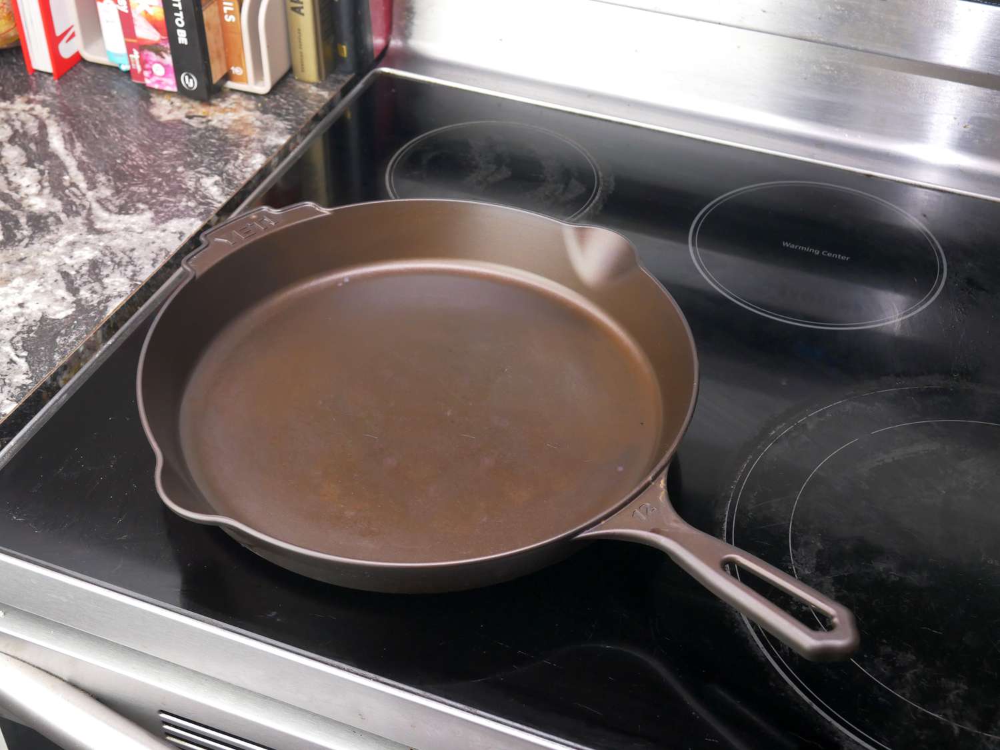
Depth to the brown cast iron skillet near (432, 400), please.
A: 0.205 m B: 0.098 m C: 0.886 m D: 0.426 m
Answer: C
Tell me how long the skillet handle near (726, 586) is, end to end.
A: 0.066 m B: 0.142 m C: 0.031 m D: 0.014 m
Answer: B
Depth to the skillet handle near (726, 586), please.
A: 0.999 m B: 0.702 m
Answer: B
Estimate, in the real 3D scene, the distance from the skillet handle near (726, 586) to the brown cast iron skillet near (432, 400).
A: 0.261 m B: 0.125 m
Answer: A
